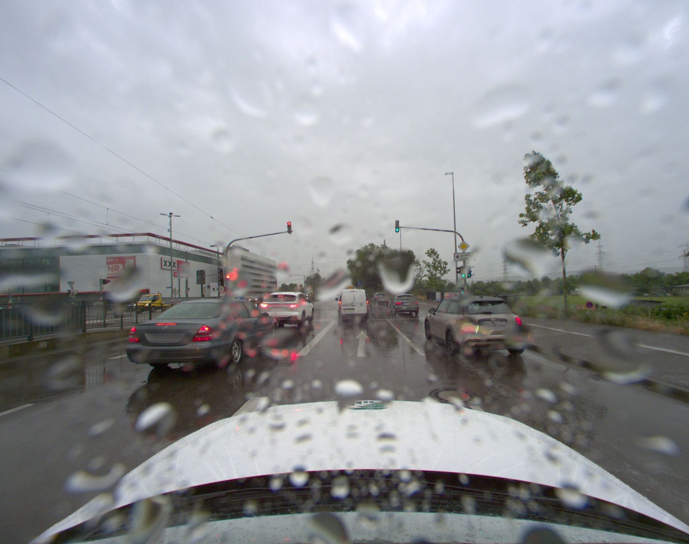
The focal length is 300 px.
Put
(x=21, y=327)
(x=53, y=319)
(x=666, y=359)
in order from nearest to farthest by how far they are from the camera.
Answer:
(x=666, y=359)
(x=21, y=327)
(x=53, y=319)

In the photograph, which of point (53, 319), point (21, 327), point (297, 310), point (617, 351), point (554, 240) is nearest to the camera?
point (617, 351)

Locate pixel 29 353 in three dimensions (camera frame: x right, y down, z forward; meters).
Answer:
(-7.75, 2.02, 7.69)

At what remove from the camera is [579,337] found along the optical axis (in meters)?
8.01

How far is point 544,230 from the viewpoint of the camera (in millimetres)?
14514

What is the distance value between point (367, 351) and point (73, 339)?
1147cm

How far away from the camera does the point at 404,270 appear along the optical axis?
48851 millimetres

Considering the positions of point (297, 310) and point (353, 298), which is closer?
point (297, 310)

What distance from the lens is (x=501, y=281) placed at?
2009 cm

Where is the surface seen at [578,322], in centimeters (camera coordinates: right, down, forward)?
(874, 188, 1074)

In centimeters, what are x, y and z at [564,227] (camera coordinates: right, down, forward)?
(1036, -207, 1377)

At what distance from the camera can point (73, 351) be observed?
8.34 metres

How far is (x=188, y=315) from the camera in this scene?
19.0 feet

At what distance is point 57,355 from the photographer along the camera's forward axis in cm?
790

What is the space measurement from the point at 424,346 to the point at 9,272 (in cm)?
2444

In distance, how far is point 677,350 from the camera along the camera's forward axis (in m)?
5.92

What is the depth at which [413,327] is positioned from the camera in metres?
19.5

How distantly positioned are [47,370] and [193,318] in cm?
584

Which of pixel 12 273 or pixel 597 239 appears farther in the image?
pixel 12 273

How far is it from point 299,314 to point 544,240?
1244cm

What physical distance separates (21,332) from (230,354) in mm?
6145

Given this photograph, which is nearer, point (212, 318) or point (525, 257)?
point (212, 318)

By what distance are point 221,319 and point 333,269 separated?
34.0 ft
